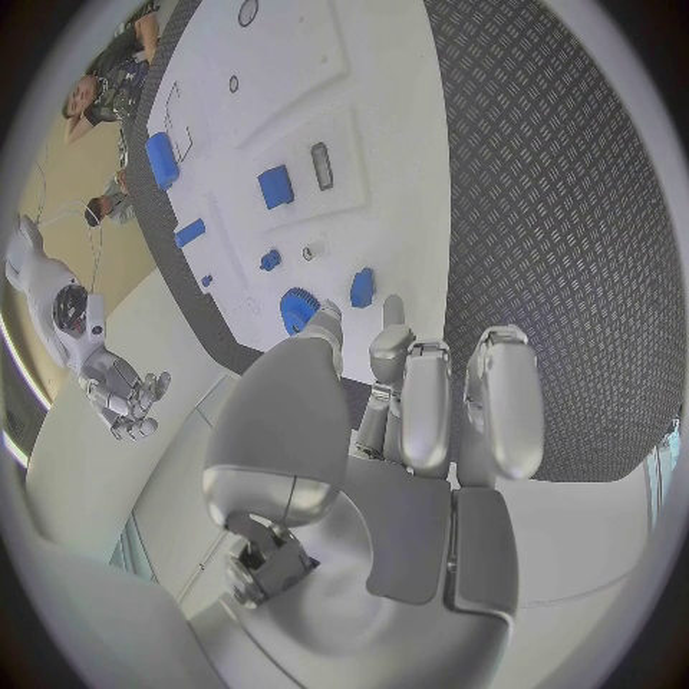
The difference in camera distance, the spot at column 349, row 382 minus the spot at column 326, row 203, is 12.7cm.
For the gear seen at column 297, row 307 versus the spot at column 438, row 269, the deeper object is the gear seen at column 297, row 307.
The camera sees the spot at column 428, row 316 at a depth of 14.8cm.
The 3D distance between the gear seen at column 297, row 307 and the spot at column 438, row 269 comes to 13.2cm.
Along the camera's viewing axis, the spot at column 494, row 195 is 8.3cm out.
